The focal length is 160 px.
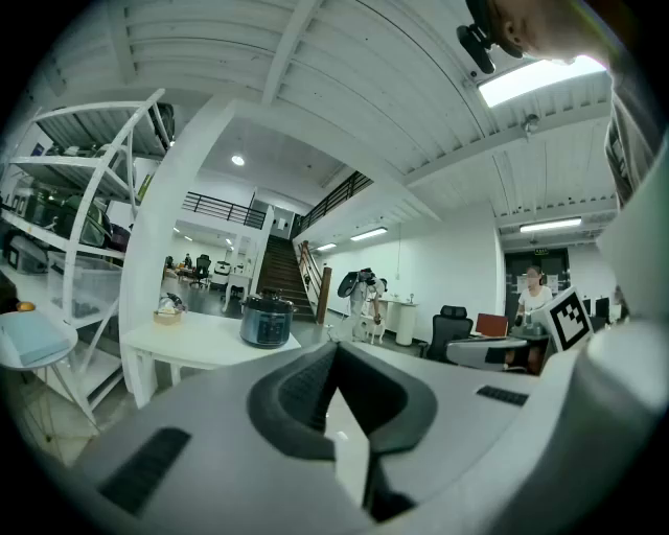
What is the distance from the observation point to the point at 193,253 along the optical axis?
5882 millimetres

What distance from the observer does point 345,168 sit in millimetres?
5537

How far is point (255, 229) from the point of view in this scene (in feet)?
20.667

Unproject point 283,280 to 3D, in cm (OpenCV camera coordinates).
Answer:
(-140.9, 39.7, 423.1)

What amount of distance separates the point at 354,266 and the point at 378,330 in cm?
220.4

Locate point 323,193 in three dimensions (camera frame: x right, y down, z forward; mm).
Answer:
(-539, -3513, 7203)

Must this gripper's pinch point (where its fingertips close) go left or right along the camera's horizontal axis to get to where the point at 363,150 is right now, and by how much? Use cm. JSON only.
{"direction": "right", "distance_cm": 34.6}

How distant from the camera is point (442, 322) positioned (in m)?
1.767

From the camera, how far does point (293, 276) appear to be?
4605 mm

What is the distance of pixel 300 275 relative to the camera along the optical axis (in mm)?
4751

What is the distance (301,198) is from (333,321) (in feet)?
18.756

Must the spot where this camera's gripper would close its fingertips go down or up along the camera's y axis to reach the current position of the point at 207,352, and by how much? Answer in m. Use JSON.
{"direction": "down", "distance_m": 0.298}

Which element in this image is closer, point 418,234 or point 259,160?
point 418,234

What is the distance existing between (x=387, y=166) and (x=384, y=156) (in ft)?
0.483

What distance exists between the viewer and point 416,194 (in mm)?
2196

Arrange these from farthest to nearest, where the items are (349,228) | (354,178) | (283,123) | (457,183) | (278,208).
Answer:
(278,208) → (349,228) → (354,178) → (457,183) → (283,123)

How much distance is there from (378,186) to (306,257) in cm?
327.4

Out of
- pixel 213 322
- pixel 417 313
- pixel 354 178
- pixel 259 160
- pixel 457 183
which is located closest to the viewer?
pixel 213 322

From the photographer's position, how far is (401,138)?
1.470 metres

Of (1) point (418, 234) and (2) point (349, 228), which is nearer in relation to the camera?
(1) point (418, 234)

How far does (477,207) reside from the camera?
2123 mm

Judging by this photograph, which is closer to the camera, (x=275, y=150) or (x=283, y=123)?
(x=283, y=123)

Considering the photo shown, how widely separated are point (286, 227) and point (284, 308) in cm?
796.5

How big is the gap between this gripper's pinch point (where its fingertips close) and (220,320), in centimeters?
113.0

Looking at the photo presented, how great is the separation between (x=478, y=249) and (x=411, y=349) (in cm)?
200.6

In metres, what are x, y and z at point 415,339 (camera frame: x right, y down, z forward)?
(1.535, 1.388, 2.645)

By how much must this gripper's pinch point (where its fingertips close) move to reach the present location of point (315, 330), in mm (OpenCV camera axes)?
(-369, 1145, 2673)
